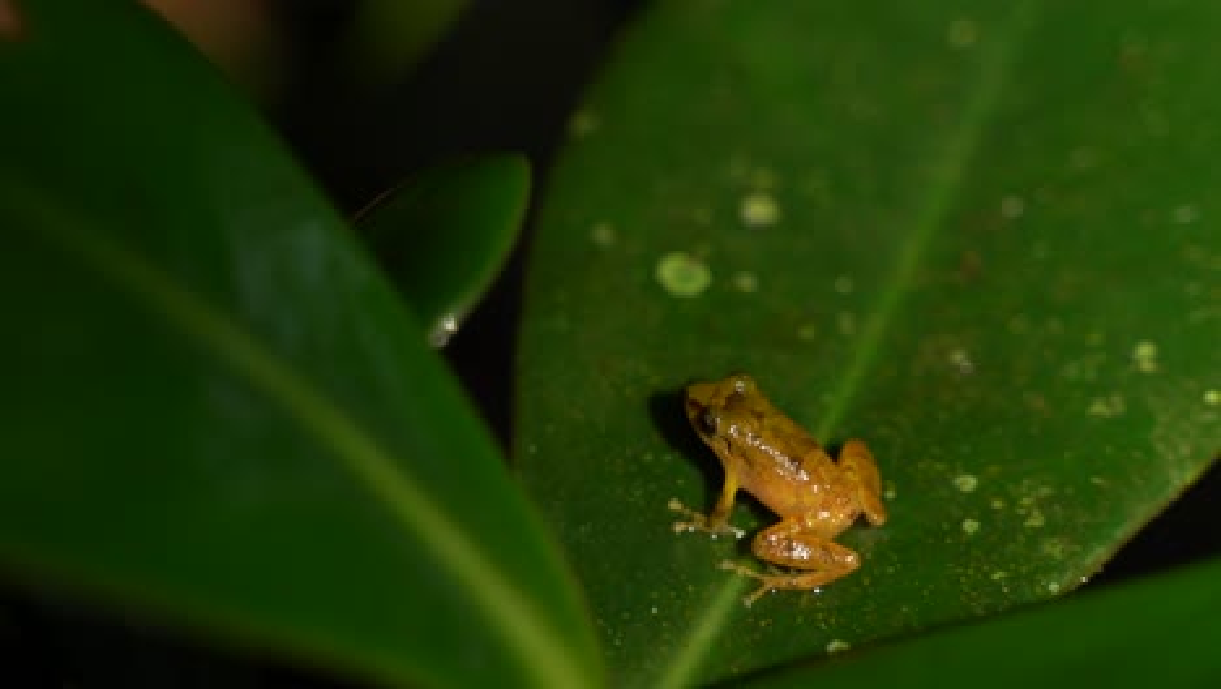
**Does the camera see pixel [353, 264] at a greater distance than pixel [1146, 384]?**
Nope.

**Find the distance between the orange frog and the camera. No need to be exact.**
0.20 m.

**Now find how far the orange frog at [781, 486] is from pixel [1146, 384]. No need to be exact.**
0.03 m.

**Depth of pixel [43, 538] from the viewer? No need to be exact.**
0.13 m.

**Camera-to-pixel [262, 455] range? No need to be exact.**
0.14 m.

